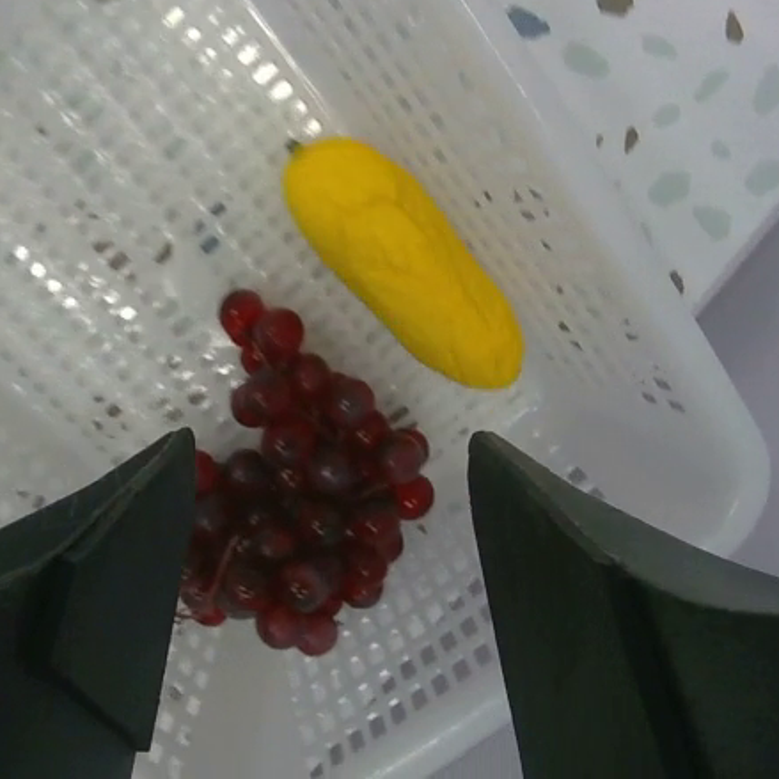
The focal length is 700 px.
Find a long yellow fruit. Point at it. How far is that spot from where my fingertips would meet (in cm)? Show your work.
Where the fingertips would meet: at (330, 448), depth ≈ 14.9 cm
Long yellow fruit: at (403, 281), depth ≈ 26.1 cm
Ahead = object depth − fingertip depth = 26.1 − 14.9 = 11.2 cm
Right of the fingertips ≈ 2.6 cm
Down from the fingertips ≈ -4.9 cm
Distance = √(ahead² + right² + down²) = √(11.2² + 2.6² + (-4.9)²) = 12.5 cm
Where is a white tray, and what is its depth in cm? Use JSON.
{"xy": [22, 194], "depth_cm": 28.4}
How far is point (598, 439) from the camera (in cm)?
30.0
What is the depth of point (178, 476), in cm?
13.4
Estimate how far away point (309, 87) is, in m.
0.28
